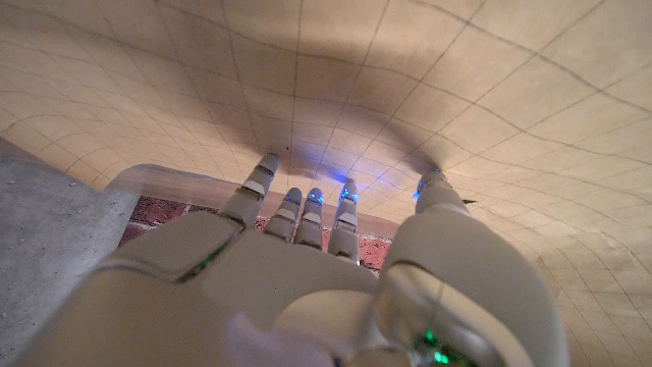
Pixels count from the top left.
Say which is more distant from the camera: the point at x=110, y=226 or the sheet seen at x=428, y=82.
the point at x=110, y=226
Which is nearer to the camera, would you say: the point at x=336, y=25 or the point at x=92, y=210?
the point at x=336, y=25
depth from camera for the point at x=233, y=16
7.3 centimeters
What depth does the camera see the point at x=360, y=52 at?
7.4 centimeters
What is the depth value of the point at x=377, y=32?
6.9 centimeters
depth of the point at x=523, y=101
8.1 centimeters
